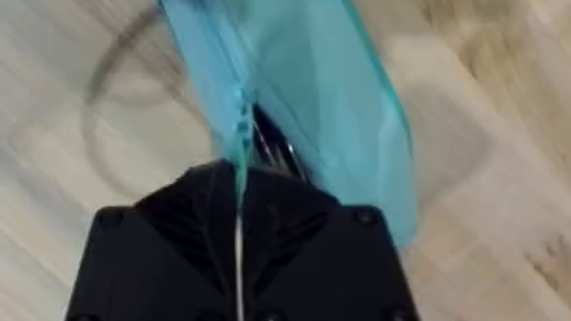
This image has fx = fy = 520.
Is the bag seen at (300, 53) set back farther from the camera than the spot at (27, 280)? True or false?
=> false
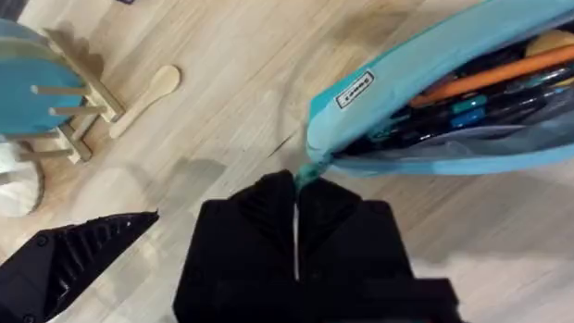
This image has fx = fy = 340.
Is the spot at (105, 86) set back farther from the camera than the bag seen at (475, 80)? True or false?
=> true
